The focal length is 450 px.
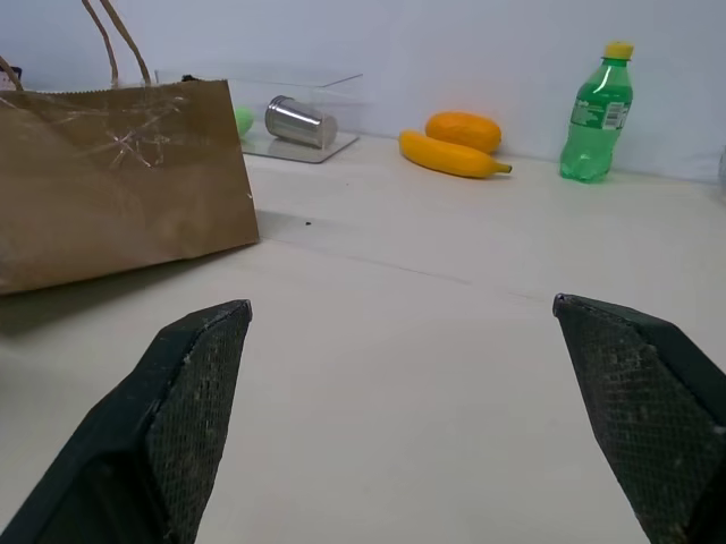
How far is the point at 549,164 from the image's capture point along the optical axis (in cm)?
64.1

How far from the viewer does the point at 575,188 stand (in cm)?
56.7

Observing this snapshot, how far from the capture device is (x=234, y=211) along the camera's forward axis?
36.0 centimetres

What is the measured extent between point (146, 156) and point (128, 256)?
0.071 metres

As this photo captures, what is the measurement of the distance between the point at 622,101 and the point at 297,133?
15.88 inches

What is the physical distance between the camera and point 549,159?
0.656 meters

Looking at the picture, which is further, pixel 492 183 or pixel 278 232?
pixel 492 183

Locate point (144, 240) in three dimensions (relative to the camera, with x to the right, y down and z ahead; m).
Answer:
(-0.153, -0.021, 0.323)

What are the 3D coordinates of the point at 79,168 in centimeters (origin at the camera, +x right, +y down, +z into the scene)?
(-18.1, -6.6, 29.1)

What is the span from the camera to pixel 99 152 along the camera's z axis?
29.6 centimetres

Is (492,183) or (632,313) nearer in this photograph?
(632,313)

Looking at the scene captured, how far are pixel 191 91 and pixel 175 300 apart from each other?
0.150 m

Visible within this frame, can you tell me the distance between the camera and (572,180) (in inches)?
23.22

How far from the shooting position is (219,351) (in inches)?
3.31

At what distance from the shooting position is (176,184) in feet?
1.076

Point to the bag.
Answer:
(119,177)

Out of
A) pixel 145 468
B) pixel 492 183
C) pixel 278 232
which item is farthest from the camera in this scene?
pixel 492 183

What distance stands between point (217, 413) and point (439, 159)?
0.543 meters
